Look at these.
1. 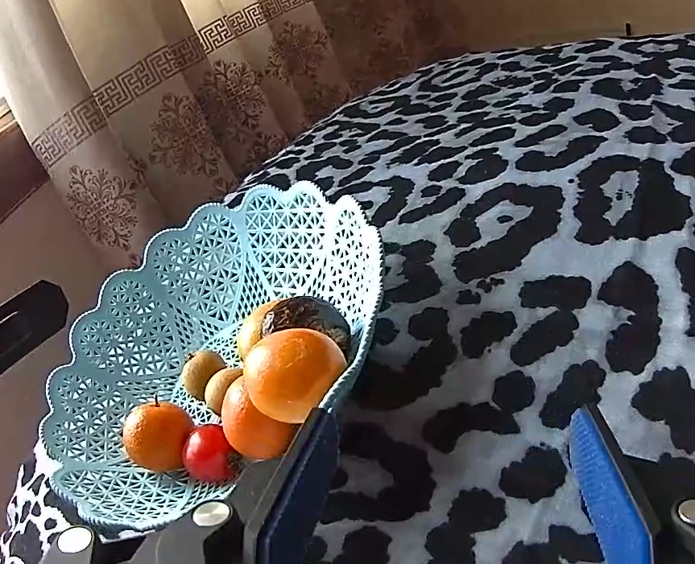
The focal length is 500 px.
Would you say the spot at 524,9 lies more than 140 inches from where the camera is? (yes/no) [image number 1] no
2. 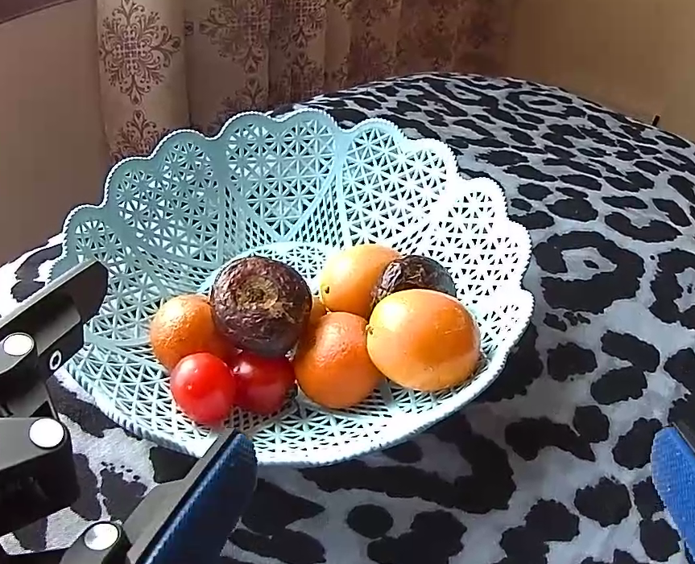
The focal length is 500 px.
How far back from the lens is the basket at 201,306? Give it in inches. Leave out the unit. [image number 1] 12.8
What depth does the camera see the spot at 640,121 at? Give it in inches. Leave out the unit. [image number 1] 11.3
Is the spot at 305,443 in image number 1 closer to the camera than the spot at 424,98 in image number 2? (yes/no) yes
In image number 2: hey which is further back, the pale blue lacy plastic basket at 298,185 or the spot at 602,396 pale blue lacy plastic basket at 298,185
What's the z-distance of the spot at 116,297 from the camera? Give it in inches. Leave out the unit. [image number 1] 12.4
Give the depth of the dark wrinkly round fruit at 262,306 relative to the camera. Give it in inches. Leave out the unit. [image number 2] 7.6
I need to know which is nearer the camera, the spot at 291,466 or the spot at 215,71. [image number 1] spot at 291,466
